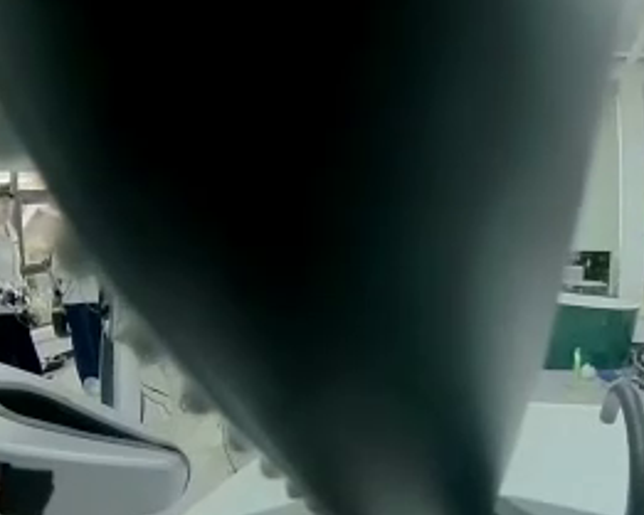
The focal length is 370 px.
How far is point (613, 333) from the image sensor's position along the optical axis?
211.7 cm

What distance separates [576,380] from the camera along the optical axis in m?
2.11

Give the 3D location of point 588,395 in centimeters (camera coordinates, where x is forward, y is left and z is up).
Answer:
(186.3, -167.3, -85.9)

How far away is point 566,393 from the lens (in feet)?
6.43

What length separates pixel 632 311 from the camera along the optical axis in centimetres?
204.9

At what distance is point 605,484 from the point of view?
0.66 m

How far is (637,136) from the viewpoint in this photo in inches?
99.37

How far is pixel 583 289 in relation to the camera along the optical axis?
3025mm

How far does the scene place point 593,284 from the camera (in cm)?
297.6

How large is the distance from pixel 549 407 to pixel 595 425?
0.14 metres

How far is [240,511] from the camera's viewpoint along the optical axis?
62.1 cm

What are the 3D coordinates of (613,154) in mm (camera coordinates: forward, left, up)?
(2721, -2540, 1062)

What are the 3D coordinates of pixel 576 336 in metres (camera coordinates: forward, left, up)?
(2.247, -1.824, -0.538)
